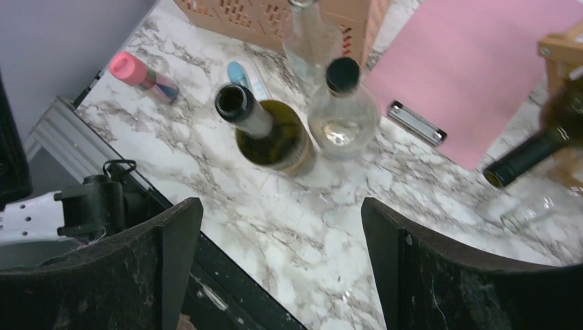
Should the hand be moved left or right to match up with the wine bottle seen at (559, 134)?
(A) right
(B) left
(A) right
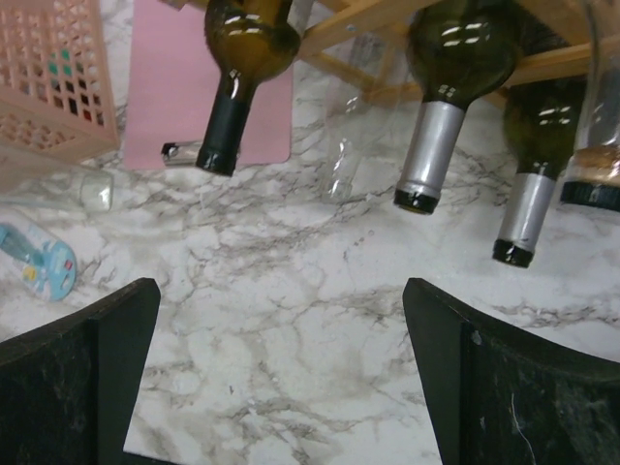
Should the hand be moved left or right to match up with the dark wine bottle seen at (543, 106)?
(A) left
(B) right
(B) right
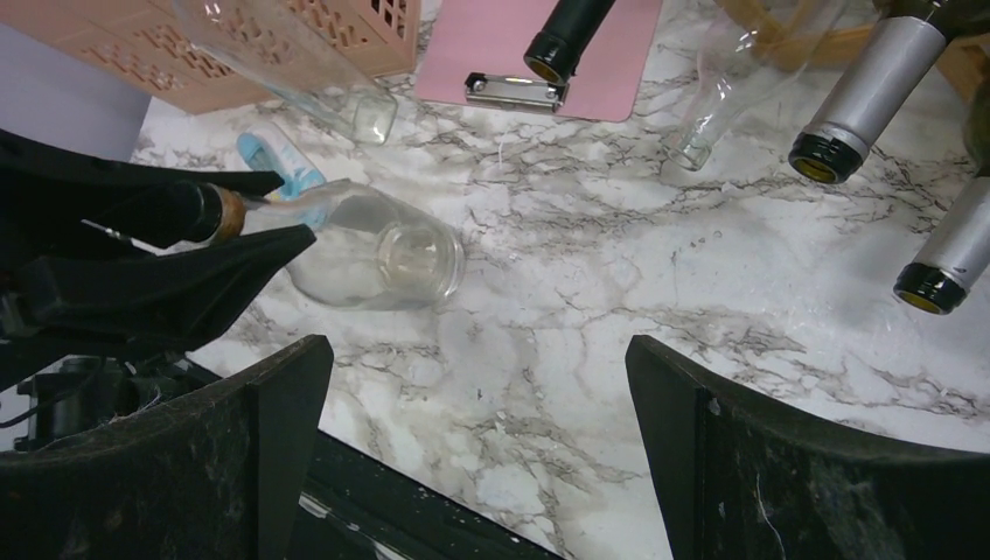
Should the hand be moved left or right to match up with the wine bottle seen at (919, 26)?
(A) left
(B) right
(B) right
